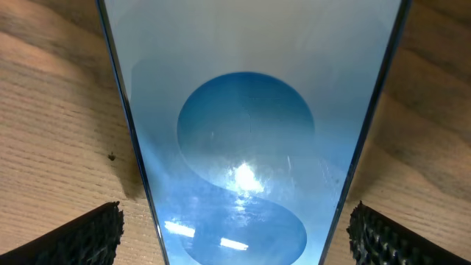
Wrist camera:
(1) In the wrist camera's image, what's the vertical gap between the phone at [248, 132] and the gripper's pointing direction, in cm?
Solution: 3.8cm up.
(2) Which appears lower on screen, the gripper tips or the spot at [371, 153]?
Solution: The gripper tips.
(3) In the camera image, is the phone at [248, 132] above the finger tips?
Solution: Yes.
